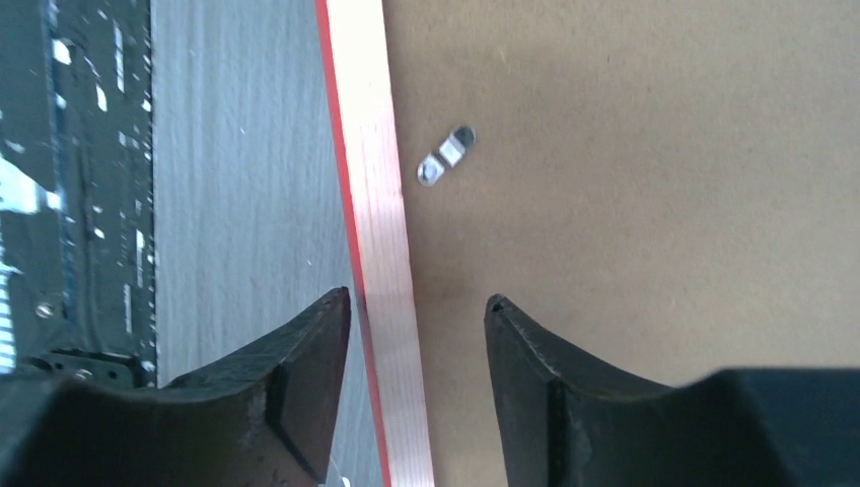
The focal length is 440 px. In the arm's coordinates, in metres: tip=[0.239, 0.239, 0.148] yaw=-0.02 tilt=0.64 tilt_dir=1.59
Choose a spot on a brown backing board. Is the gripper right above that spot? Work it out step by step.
Brown backing board: at (646, 205)
Going straight down, the gripper lands at: (417, 290)
Offset right in the picture ≈ 0.083 m
Offset up in the picture ≈ 0.031 m
Picture right, in the arm's axes = (cos(yaw), sin(yaw)) = (cos(-0.02), sin(-0.02)) = (1.000, -0.020)
Picture up, in the arm's axes = (-sin(yaw), cos(yaw)) = (0.020, 1.000)
Move = offset right × picture right + offset up × picture up = 0.083 × (1.000, -0.020) + 0.031 × (0.020, 1.000) = (0.084, 0.029) m
Goal = tip + move = (0.239, 0.239) + (0.084, 0.029) = (0.323, 0.268) m
Length of the move = √(0.084² + 0.029²) = 0.089 m
Lined up (within 0.02 m)? 0.089 ≥ 0.02, so no
